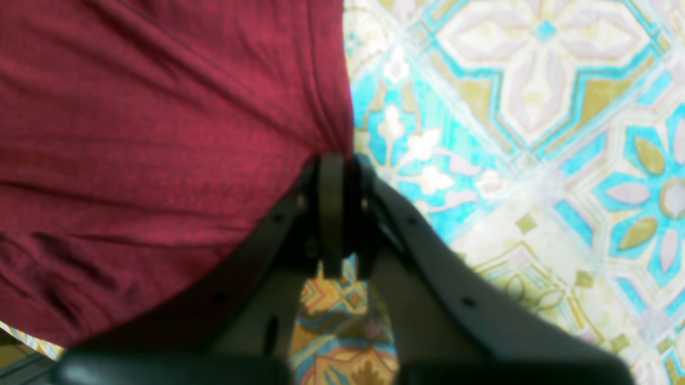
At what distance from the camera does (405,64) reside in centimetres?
13.7

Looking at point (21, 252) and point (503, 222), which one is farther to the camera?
point (21, 252)

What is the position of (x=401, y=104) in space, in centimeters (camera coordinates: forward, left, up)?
(13.9, -2.8, 4.2)

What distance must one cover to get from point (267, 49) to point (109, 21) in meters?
0.086

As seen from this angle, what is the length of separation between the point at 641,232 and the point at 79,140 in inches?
10.85

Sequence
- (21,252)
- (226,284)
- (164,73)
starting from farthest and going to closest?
(21,252) > (164,73) > (226,284)

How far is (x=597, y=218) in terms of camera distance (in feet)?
0.408

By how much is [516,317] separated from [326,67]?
0.389 ft

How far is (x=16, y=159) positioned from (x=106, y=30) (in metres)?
0.093

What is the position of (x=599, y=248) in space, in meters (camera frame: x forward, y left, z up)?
(0.125, -0.111, -0.024)

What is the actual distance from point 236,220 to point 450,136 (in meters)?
0.111

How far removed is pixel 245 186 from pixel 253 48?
0.065m

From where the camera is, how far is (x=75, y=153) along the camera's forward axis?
160 millimetres

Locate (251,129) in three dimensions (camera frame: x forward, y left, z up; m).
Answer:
(0.143, 0.044, 0.031)

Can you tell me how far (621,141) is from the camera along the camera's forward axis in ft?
0.396

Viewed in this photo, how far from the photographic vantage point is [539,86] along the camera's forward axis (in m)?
0.126

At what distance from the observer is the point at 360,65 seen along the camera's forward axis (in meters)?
0.140

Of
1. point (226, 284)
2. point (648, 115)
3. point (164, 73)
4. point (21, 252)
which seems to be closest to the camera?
point (226, 284)

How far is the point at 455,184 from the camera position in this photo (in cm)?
13.6

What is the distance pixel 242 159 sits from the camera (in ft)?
0.473

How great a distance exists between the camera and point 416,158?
13.9cm

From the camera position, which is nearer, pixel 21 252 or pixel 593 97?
pixel 593 97

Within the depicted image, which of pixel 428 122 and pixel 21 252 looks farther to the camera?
pixel 21 252
